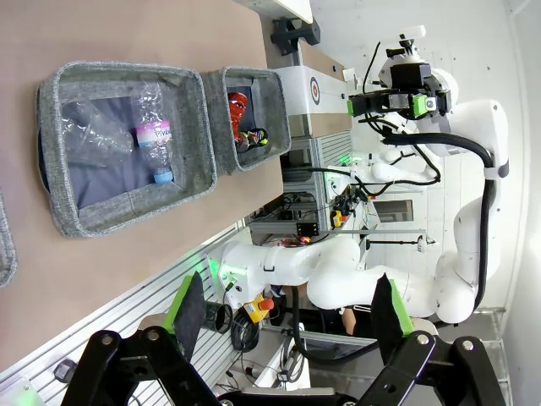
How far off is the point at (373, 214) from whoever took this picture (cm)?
283 centimeters.
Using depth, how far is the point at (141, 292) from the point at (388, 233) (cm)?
261 centimeters.
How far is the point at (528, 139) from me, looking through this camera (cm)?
238 centimeters.
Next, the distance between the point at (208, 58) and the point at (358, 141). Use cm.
260 centimeters.
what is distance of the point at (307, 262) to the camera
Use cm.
83 centimeters.
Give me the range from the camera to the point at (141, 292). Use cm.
65 centimeters.
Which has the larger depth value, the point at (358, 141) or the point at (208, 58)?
The point at (358, 141).
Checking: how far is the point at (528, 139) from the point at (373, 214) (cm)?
197 centimeters.
